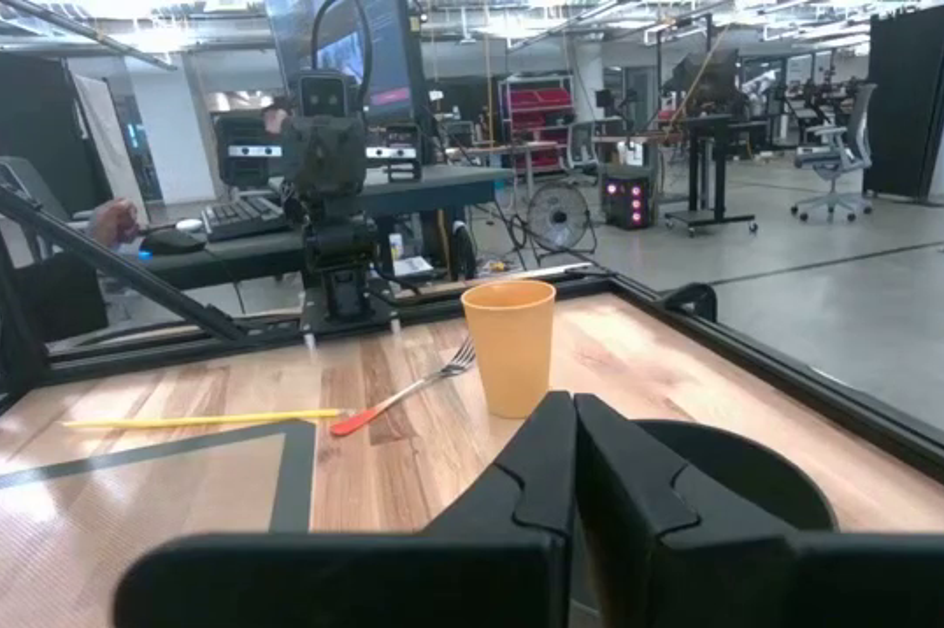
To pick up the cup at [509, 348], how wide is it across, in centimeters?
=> 6.7cm wide.
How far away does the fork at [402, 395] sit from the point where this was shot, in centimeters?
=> I'd say 56.2cm.
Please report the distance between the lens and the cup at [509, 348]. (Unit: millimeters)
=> Maybe 476mm.
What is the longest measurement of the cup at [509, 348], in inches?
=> 4.9in, roughly.
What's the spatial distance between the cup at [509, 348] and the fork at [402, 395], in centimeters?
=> 14.7cm
